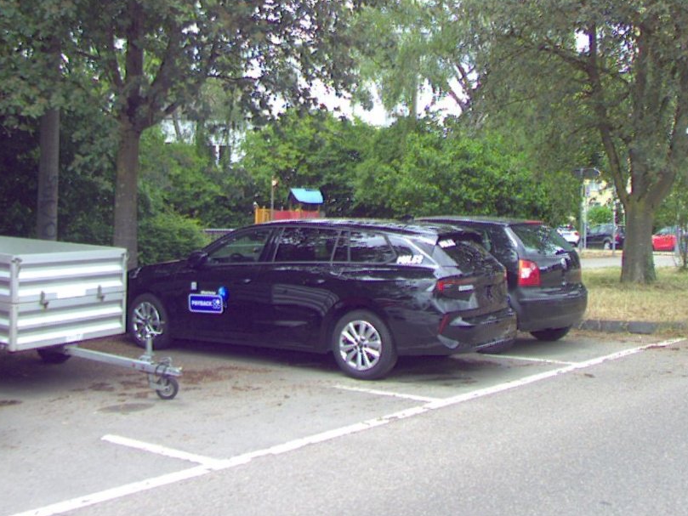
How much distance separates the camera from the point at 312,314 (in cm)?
825

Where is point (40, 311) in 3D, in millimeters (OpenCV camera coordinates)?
(-2545, 445, 6849)

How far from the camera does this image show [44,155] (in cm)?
1441

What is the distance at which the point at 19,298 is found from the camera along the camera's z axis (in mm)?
6578

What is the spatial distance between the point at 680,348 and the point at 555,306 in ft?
5.01

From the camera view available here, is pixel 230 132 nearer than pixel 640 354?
No

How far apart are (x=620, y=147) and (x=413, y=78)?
11.7 m

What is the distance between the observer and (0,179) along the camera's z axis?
1474 cm

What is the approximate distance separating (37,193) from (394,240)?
360 inches

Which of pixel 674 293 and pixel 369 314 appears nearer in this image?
pixel 369 314

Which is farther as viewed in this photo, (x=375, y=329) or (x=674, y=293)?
(x=674, y=293)

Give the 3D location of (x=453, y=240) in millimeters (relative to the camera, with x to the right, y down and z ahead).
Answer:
(980, -157, 7999)

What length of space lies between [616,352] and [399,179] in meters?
15.5

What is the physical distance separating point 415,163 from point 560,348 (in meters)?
14.9

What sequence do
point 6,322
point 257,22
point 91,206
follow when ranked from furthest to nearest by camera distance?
point 91,206, point 257,22, point 6,322

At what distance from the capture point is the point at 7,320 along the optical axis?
6627 millimetres

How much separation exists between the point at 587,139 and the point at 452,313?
1013cm

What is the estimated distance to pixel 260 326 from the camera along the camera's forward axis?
8527mm

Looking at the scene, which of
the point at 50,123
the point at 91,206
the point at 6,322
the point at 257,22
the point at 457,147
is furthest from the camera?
the point at 457,147

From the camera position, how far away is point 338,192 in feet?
121

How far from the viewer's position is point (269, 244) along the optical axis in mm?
8646

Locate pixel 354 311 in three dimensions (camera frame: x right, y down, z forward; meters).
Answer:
(0.08, 0.47, 7.94)

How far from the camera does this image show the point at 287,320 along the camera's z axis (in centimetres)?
841
